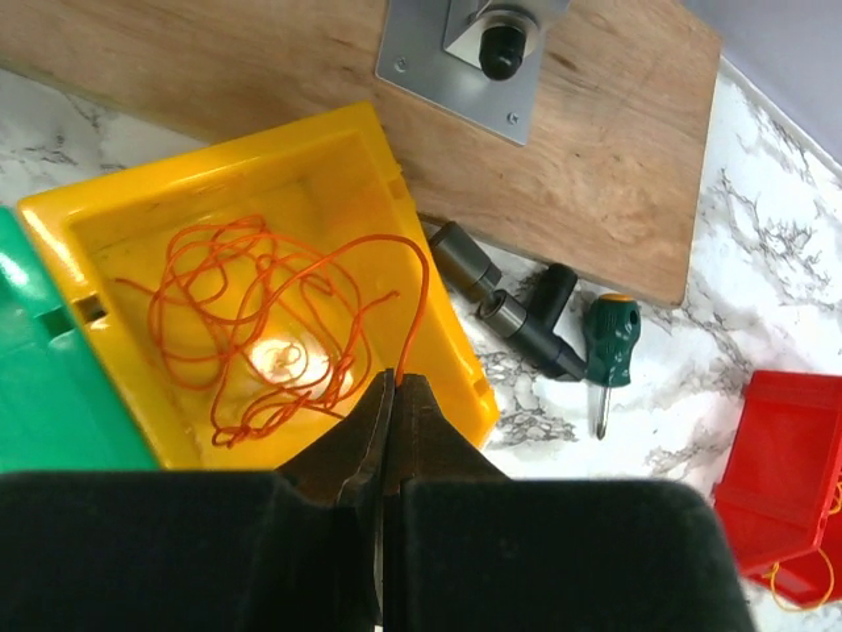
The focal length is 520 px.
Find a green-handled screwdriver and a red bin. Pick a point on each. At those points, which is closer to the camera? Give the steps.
Green-handled screwdriver: at (612, 319), depth ≈ 32.7 cm
Red bin: at (776, 500), depth ≈ 38.1 cm
Depths: 32.7 < 38.1
Answer: green-handled screwdriver
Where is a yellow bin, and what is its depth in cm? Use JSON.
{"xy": [325, 184], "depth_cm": 23.3}
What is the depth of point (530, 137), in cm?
31.3
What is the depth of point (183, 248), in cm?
22.5
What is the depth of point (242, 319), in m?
0.241
